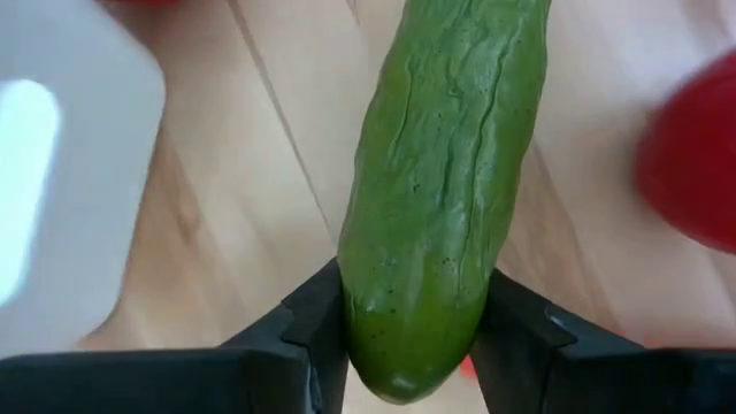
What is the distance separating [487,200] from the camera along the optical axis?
2.98 inches

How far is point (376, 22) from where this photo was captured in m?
0.15

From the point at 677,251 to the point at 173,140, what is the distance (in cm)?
20.7

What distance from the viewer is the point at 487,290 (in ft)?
0.27

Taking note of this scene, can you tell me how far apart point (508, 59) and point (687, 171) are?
0.08 metres

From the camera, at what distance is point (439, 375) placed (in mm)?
78

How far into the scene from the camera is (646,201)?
147 millimetres

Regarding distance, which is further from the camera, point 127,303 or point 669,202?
point 127,303

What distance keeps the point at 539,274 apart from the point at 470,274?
0.287ft

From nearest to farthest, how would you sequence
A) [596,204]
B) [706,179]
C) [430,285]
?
[430,285] < [706,179] < [596,204]

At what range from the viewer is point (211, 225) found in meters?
0.15

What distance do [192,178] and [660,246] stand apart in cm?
18.9

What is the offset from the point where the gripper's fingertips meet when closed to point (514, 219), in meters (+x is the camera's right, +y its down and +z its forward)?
(0.047, -0.016, 0.038)

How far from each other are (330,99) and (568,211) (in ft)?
0.34

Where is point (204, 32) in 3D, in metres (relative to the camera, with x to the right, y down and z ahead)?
(-0.068, -0.072, 0.149)

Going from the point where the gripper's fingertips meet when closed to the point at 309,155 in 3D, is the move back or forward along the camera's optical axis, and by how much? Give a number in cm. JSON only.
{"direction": "forward", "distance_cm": 3.9}

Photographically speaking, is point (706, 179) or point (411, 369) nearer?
point (411, 369)

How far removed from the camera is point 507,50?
7.6cm

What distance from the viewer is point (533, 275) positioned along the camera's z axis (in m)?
0.15

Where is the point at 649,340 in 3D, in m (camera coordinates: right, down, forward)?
(0.111, 0.052, 0.148)

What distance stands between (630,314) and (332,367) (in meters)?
0.13

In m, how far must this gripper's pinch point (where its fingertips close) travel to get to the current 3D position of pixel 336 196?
0.05

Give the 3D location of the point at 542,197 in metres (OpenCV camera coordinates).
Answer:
(0.068, -0.005, 0.148)

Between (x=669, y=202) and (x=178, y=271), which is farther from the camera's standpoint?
(x=178, y=271)

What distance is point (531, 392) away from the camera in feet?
0.21

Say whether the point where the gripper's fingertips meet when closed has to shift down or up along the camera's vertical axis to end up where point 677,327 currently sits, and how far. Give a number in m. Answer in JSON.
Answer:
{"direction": "down", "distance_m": 0.028}

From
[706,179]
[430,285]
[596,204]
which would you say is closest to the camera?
[430,285]
